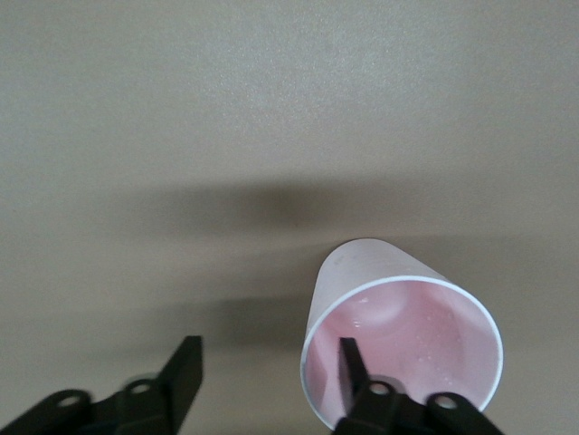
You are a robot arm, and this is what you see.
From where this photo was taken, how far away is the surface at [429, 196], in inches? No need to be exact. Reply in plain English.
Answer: Seen from the camera, the surface at [429, 196] lies at a depth of 8 inches.
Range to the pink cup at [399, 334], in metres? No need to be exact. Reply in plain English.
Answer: Along the camera's viewing axis, the pink cup at [399, 334] is 0.20 metres out.
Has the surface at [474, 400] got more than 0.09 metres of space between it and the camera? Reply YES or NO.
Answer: YES
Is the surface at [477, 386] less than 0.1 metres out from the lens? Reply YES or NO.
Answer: NO
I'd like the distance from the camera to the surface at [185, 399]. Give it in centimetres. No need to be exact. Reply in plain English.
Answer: The camera is separated from the surface at [185, 399] by 14 centimetres.
